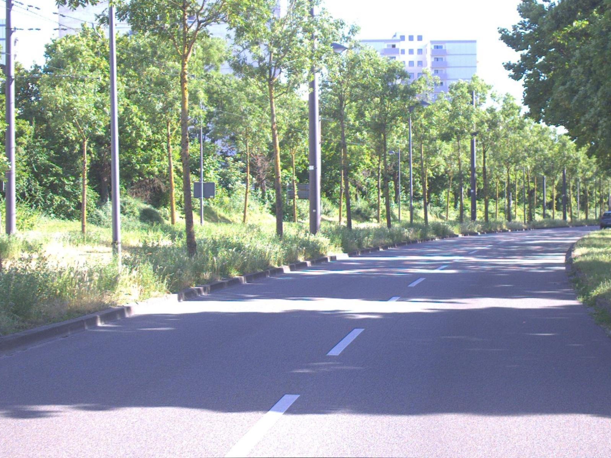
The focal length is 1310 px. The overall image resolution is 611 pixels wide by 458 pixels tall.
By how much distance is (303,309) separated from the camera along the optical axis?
63.8ft

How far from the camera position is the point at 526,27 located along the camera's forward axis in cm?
4785

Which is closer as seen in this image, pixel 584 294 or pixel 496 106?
pixel 584 294

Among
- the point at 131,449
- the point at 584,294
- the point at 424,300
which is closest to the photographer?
the point at 131,449

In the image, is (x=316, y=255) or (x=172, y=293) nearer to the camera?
(x=172, y=293)

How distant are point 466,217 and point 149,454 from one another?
200 ft

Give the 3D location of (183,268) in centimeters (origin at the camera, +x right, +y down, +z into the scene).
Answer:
(-198, 64, 2123)

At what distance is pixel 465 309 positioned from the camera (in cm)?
1995

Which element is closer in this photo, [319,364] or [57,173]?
[319,364]

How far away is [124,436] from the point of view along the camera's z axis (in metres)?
8.80

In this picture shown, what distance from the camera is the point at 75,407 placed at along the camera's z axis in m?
10.0

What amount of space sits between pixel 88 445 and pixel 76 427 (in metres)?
0.60

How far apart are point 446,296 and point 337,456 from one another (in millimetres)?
14353

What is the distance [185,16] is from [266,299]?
8.21 metres

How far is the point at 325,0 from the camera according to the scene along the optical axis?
34.8m

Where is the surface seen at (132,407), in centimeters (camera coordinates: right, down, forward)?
(-134, 137, 1010)

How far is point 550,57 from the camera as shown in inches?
1854

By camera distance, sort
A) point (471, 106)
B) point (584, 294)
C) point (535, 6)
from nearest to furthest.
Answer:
point (584, 294)
point (535, 6)
point (471, 106)

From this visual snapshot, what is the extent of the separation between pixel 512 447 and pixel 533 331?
848cm

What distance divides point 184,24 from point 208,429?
19.2 metres

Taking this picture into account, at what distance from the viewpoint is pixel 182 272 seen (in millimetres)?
21230

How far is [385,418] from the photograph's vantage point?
9744mm

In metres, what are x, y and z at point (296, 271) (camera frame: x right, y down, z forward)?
(-0.21, 0.96, 29.95)
